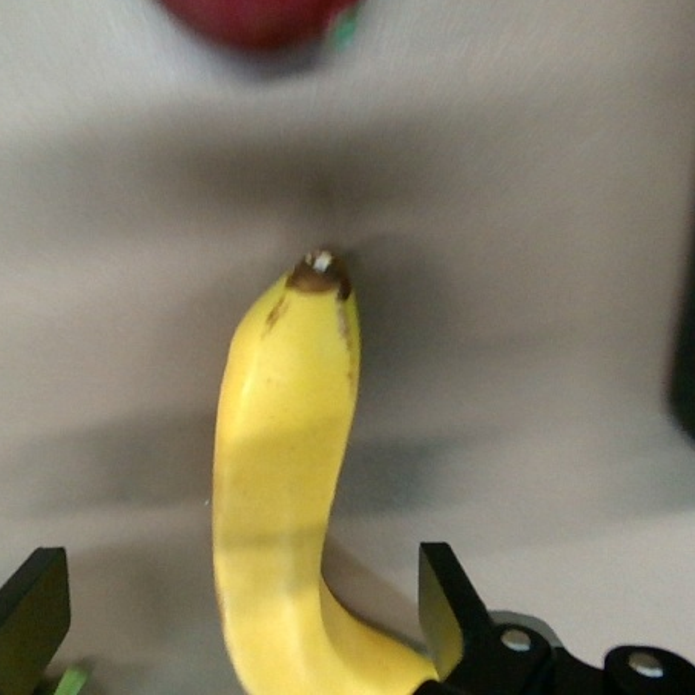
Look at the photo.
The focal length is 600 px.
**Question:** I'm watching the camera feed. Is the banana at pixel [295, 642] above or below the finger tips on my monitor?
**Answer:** The banana at pixel [295, 642] appears below the finger tips in the photo.

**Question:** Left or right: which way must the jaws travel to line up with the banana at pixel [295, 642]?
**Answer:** In this image, the banana at pixel [295, 642] sits on the gripper's right.

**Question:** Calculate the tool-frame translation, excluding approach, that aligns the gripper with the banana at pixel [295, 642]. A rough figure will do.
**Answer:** To line the gripper up with the banana at pixel [295, 642] in its own frame, it should move 1 cm to the right and 3 cm down.

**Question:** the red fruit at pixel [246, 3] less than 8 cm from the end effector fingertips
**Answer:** No

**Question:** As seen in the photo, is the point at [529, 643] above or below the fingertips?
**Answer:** In the photo, the point at [529, 643] is below the fingertips.

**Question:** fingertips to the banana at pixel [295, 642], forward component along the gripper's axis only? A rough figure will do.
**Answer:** The approach-axis offset between the TCP and the banana at pixel [295, 642] is 1 cm.

